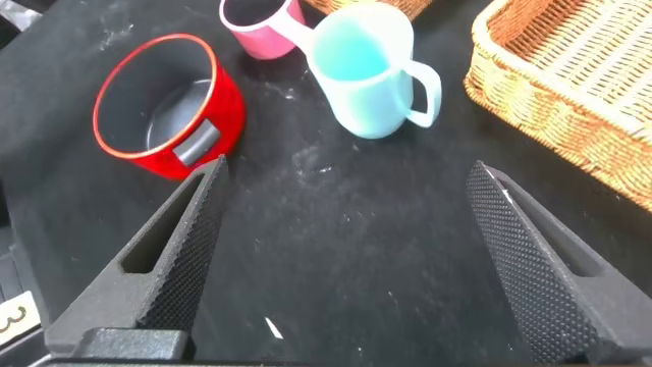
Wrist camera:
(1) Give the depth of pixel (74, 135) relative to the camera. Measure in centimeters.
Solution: 44.6 centimeters
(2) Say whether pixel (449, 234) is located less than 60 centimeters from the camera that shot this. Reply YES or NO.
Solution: YES
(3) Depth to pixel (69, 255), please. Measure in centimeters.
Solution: 37.7 centimeters
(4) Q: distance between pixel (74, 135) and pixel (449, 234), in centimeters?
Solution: 48.8 centimeters
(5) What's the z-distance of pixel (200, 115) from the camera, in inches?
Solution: 12.0 inches
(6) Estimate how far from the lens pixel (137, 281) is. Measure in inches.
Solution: 3.0 inches
